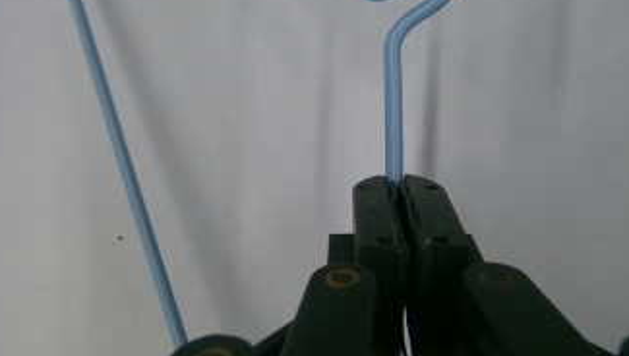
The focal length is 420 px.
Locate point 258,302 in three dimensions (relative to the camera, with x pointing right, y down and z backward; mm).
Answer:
(-20, 46, -157)

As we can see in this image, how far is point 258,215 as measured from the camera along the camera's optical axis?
15.5 cm

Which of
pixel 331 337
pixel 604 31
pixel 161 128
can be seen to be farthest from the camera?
pixel 161 128

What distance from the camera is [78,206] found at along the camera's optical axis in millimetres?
175

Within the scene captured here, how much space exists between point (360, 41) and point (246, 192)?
2.64 inches

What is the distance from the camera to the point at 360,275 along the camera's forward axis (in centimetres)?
6.9

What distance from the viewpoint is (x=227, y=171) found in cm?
15.8

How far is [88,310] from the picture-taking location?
175 millimetres

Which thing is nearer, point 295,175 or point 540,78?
point 540,78

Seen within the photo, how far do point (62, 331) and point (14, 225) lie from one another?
0.157ft

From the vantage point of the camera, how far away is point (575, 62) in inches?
4.95

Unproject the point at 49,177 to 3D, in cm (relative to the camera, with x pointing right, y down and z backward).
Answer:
(-10.6, 0.0, -17.7)

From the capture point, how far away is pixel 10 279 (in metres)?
0.184

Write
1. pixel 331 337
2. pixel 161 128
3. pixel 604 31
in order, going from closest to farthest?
pixel 331 337 < pixel 604 31 < pixel 161 128

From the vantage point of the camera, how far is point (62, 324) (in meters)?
0.179

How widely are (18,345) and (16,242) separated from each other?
43 mm

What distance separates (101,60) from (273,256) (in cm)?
10.0

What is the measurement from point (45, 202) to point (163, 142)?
0.058 metres

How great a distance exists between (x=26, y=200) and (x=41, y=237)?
1.6cm

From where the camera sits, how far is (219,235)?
160 millimetres

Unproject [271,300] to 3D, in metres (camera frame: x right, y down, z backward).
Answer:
(-0.015, 0.045, -0.155)

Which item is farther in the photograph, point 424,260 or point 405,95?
point 405,95

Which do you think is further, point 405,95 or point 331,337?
point 405,95
